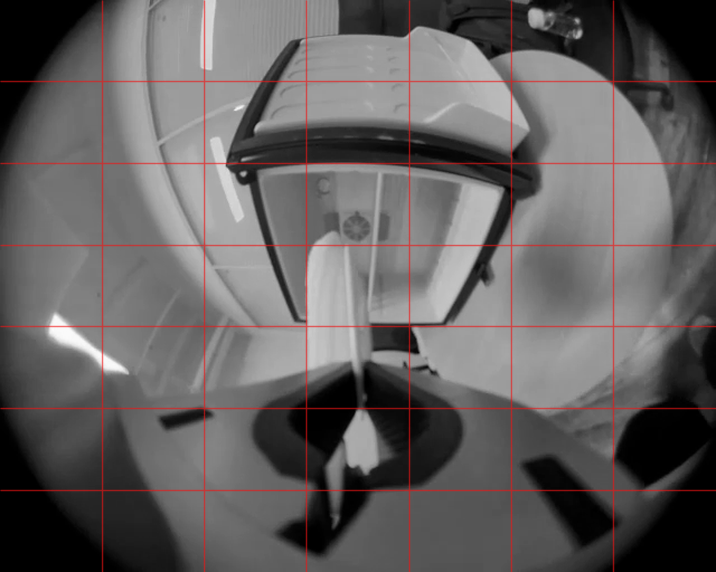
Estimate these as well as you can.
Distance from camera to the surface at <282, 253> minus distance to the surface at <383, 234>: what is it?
-7.0 in

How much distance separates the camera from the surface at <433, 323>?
18.2 in

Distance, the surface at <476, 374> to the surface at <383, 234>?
18.3 in

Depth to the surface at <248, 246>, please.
43.7 in

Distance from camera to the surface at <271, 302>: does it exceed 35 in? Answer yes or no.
yes

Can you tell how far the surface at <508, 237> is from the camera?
10.5 in

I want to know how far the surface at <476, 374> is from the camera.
13.5 in

